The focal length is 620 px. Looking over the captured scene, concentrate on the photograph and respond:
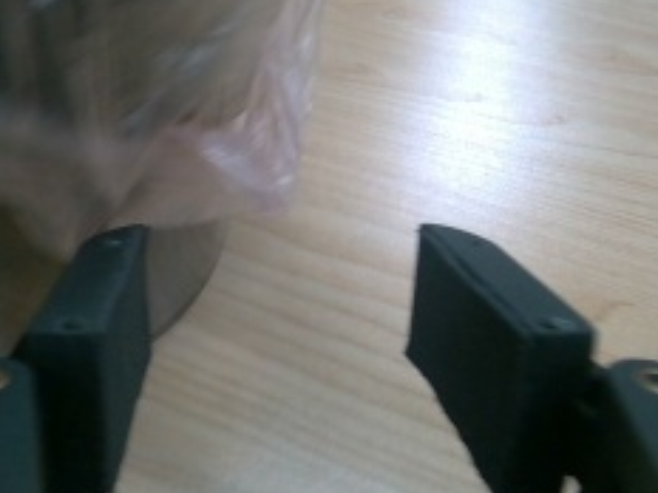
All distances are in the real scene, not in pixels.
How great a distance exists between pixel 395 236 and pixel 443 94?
91mm

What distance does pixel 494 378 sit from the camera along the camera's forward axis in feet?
0.267

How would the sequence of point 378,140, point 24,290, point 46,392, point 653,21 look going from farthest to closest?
1. point 653,21
2. point 378,140
3. point 24,290
4. point 46,392

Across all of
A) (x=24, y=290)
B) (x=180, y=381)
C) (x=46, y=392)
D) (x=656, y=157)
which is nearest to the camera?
(x=46, y=392)

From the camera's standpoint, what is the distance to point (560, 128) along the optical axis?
0.876 ft

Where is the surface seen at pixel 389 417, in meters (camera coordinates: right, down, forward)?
(0.015, 0.043, 0.161)

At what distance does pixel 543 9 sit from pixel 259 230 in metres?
0.231

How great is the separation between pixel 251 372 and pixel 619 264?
130mm

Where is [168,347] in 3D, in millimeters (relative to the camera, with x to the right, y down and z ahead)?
(-43, 27, 161)

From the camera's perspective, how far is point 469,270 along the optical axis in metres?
0.090

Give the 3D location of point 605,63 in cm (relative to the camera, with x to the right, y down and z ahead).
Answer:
(12.8, -8.6, 31.1)

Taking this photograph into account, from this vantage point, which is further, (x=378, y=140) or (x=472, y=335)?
(x=378, y=140)

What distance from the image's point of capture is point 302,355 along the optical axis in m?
0.168

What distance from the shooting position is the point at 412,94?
26.5cm

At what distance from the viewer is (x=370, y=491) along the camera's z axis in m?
0.147

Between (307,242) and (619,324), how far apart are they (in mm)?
96

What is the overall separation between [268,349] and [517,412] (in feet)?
0.321

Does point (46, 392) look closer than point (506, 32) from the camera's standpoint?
Yes

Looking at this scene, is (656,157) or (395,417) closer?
(395,417)

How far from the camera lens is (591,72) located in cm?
30.3

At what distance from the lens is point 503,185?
0.769ft

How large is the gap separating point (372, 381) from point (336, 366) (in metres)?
0.010

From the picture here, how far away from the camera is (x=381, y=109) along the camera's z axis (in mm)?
255
